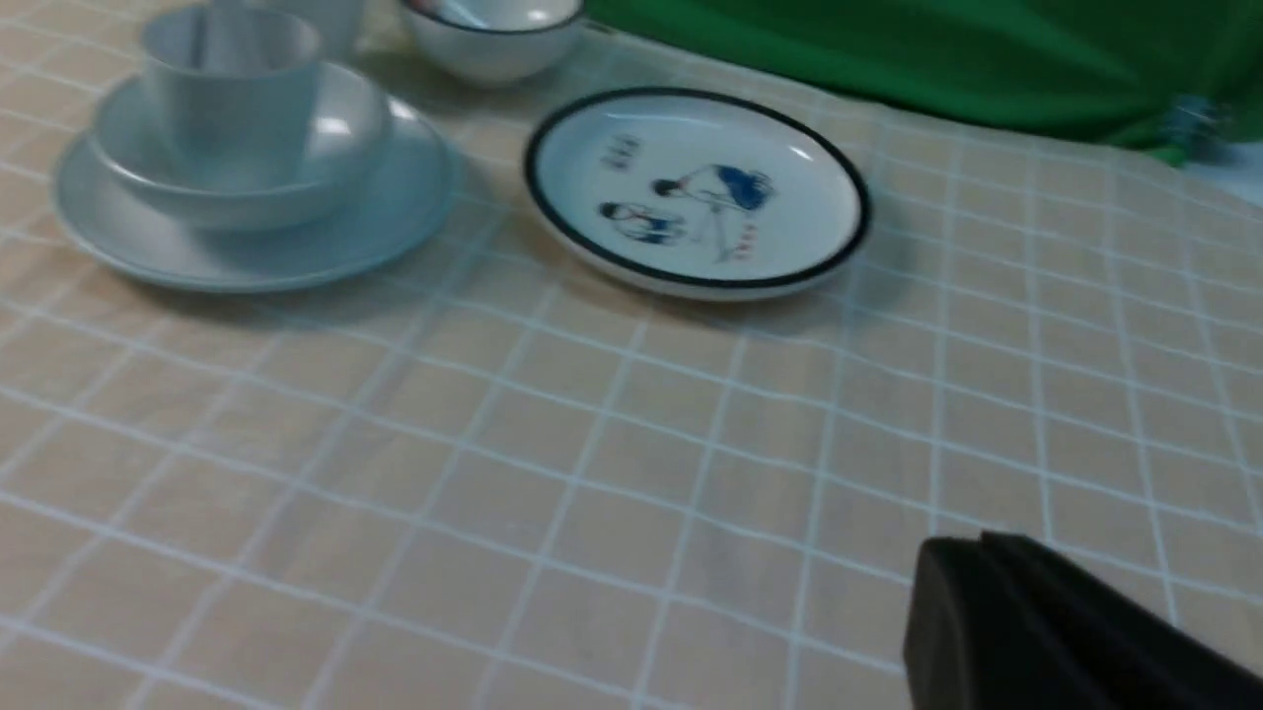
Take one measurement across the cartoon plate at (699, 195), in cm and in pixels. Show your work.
Real size: about 18.3 cm
Edges: (524, 160), (865, 228)
Apparent size = sqrt((865 - 524)^2 + (228 - 160)^2) = 348 px
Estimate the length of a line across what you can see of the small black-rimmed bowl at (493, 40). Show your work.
Real size: about 9.1 cm
Edges: (415, 43), (575, 43)
Apparent size = 575 - 415 = 160 px
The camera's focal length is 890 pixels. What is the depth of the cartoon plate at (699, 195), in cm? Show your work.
Distance = focal length * real size / apparent size = 890 * 18.3 / 348 = 46.8 cm
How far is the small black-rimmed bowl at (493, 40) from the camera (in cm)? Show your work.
Distance = focal length * real size / apparent size = 890 * 9.1 / 160 = 50.6 cm
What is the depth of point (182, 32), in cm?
39.0
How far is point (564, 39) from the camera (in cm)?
52.0
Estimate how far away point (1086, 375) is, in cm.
45.1
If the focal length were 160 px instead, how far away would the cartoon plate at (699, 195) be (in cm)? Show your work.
Distance = focal length * real size / apparent size = 160 * 18.3 / 348 = 8.4 cm
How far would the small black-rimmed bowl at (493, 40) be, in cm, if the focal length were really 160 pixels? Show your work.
Distance = focal length * real size / apparent size = 160 * 9.1 / 160 = 9.1 cm
